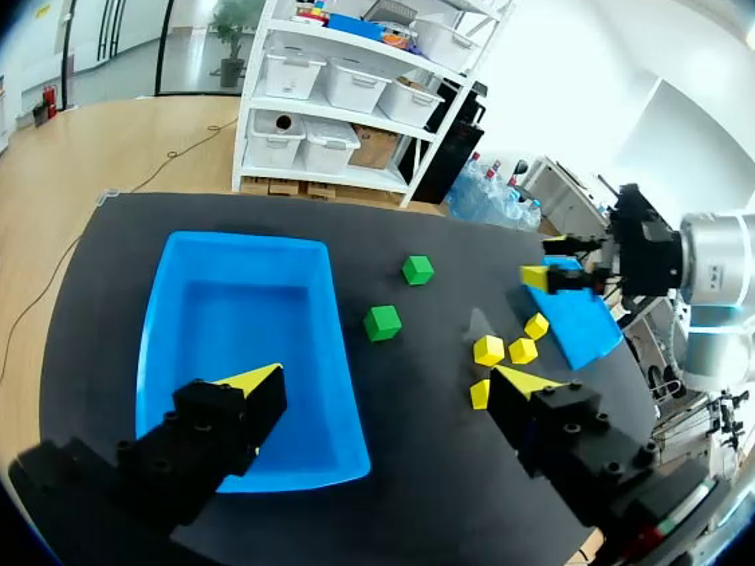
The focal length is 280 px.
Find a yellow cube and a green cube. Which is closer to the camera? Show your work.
Yellow cube: pixel (490, 346), depth ≈ 34.5 cm
Green cube: pixel (382, 323), depth ≈ 31.2 cm
Compare the depths: 31.2 < 34.5
Closer to the camera: green cube
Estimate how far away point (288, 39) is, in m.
1.203
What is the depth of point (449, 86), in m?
1.513
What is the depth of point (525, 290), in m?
0.527
